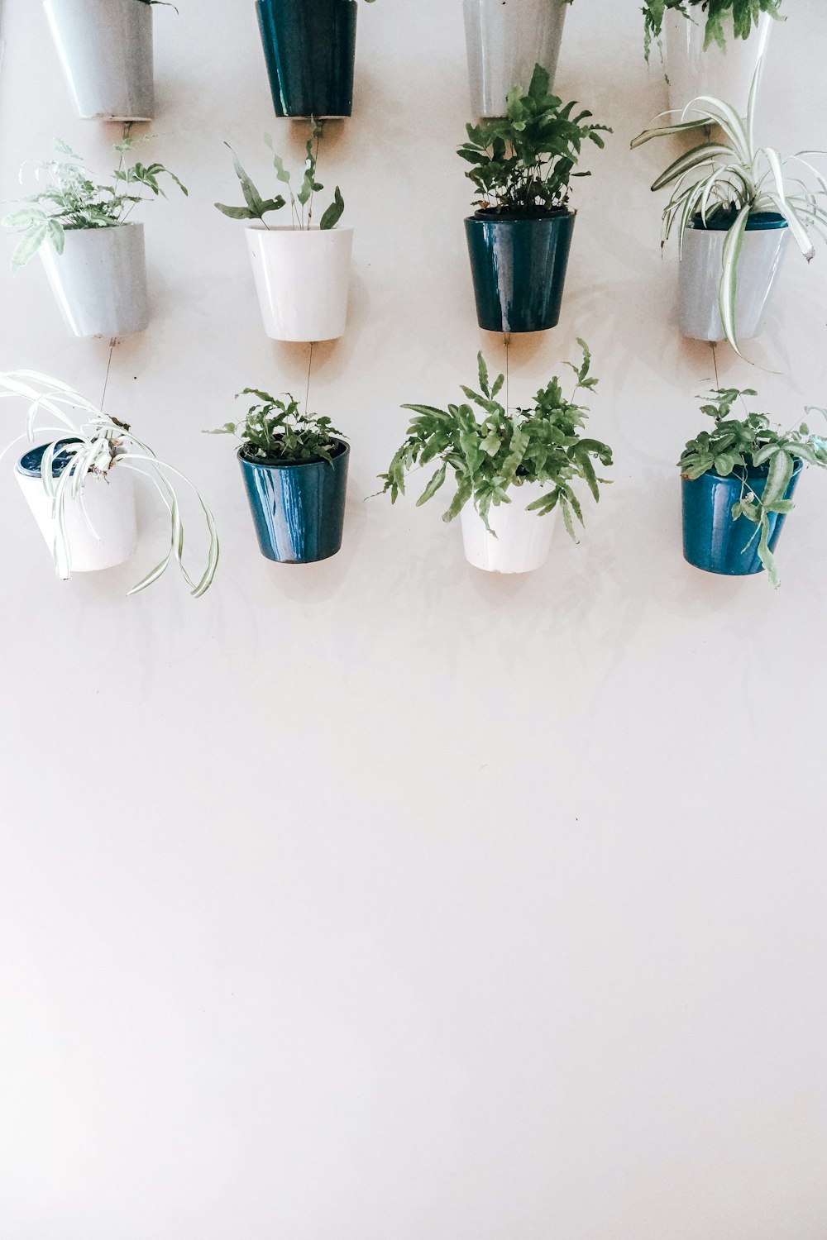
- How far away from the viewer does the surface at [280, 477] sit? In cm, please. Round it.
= 109
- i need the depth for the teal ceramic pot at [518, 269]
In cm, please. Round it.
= 106
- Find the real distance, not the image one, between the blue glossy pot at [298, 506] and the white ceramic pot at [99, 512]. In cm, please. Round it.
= 24
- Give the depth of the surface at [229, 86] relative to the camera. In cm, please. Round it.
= 115
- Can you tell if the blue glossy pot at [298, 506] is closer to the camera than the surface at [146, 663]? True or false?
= true
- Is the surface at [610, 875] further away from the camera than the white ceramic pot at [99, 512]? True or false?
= true
